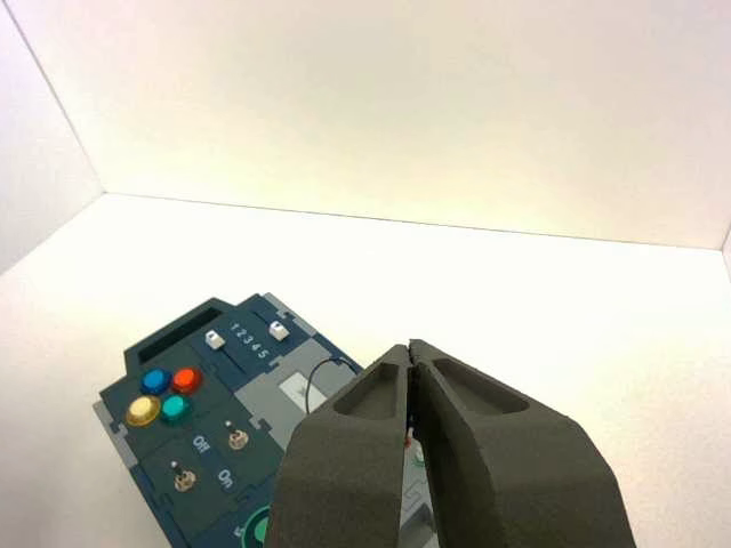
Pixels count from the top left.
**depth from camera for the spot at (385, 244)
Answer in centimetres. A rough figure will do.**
Looks like 77 centimetres.

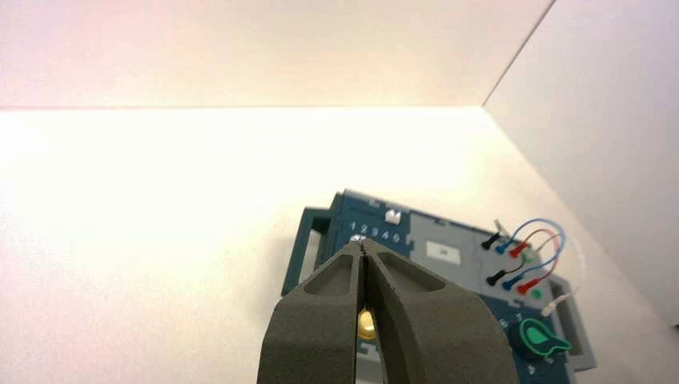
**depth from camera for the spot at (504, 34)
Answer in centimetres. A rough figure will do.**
Looks like 75 centimetres.

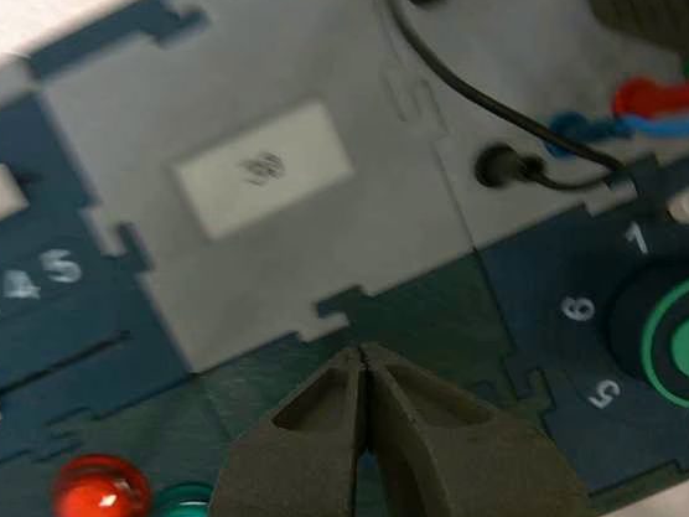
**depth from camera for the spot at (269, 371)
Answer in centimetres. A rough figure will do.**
Looks like 17 centimetres.

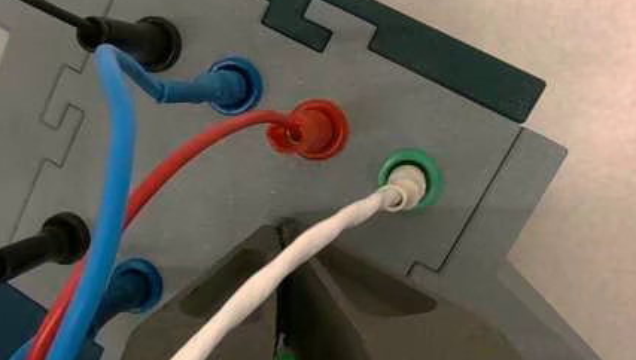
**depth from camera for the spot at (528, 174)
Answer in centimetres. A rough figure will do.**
Looks like 14 centimetres.

